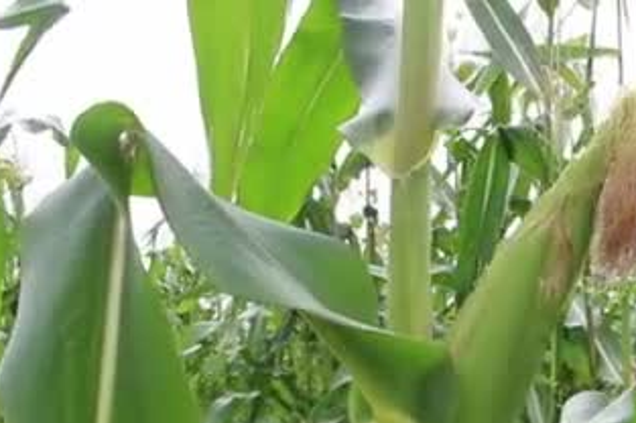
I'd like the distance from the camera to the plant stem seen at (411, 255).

About 1.168 m.

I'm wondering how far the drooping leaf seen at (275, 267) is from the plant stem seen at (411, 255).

0.132 m or so.

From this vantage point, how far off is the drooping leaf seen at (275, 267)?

The camera is 1.051 m from the drooping leaf seen at (275, 267).

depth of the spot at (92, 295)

I'd estimate 1.046 m.

